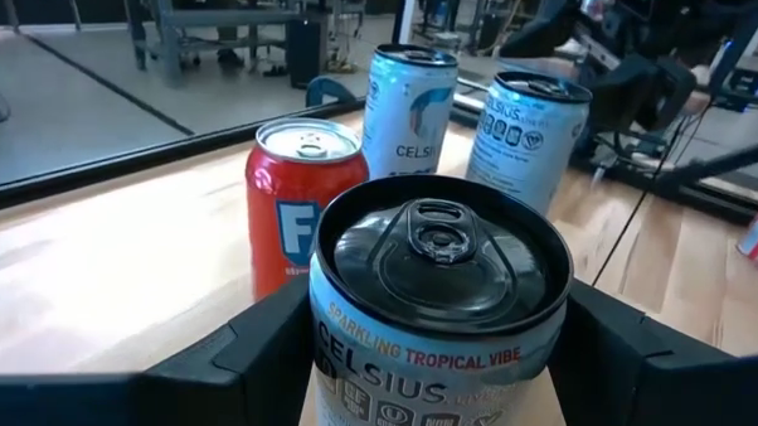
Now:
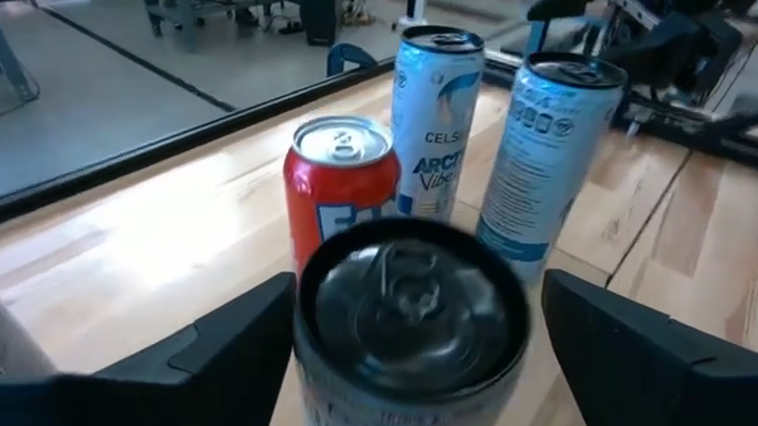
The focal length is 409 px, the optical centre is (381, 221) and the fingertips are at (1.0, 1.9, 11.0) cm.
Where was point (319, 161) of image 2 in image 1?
[283, 156]
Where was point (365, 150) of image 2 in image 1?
[333, 150]
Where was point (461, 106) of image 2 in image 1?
[432, 122]
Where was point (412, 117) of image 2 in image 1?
[383, 130]
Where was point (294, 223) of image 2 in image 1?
[252, 224]
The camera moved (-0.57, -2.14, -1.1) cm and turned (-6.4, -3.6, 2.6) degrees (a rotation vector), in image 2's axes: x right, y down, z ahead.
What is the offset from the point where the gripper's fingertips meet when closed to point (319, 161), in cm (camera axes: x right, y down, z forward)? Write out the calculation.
Match in image 1: (283, 156)
Lens distortion: small
Without the rotation = (283, 156) rotated by (6.4, 3.6, -2.6) degrees = (304, 113)
Parallax in y = 113 - 161 = -48 px
Pixels from centre = 113 - 221 = -108 px
Depth = (focal length * move down - pixels from centre * move ahead) / parallax = (409 * (-2.14) - (-108) * (-1.1)) / (-48) = (-875.26 - 118.8) / (-48) = -994.06 / (-48) = 20.7 cm
Right of the camera = (x - centre x) * depth / focal length = (319 - 381) * 20.7 / 409 = -3.1 cm
Down from the camera = (y - centre y) * depth / focal length = (161 - 221) * 20.7 / 409 = -3.0 cm
Offset = (right, down, depth) - fingertips = (-3.1, -3.0, 20.7) - (1.0, 1.9, 11.0) = (-4.1, -4.9, 9.7) cm
Between the fingers? no
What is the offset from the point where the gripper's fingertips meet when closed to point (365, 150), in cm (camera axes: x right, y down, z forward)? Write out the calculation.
Match in image 1: (333, 150)
Lens distortion: small
Without the rotation = (333, 150) rotated by (6.4, 3.6, -2.6) degrees = (354, 104)
Parallax in y = 104 - 150 = -46 px
Pixels from centre = 104 - 221 = -117 px
Depth = (focal length * move down - pixels from centre * move ahead) / parallax = (409 * (-2.14) - (-117) * (-1.1)) / (-46) = (-875.26 - 128.7) / (-46) = -1003.96 / (-46) = 21.8 cm
Right of the camera = (x - centre x) * depth / focal length = (365 - 381) * 21.8 / 409 = -0.9 cm
Down from the camera = (y - centre y) * depth / focal length = (150 - 221) * 21.8 / 409 = -3.8 cm
Offset = (right, down, depth) - fingertips = (-0.9, -3.8, 21.8) - (1.0, 1.9, 11.0) = (-1.9, -5.7, 10.8) cm
Between the fingers? no
